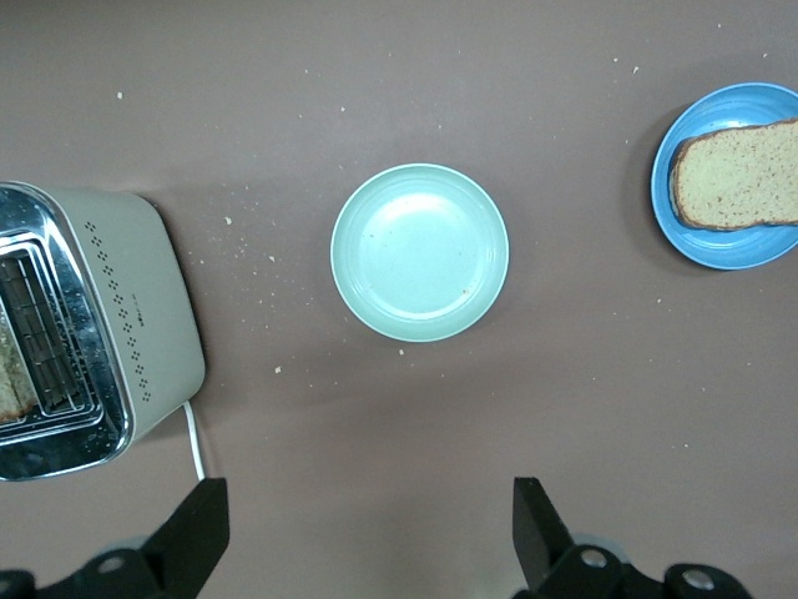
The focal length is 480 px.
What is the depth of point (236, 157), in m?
0.543
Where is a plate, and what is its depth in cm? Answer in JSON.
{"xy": [419, 248], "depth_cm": 55.6}
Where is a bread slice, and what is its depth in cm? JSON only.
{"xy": [732, 175], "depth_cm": 52.6}
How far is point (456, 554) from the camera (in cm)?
62.9
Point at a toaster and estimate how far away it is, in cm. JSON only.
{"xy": [101, 350], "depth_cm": 39.9}
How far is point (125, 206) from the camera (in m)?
0.482
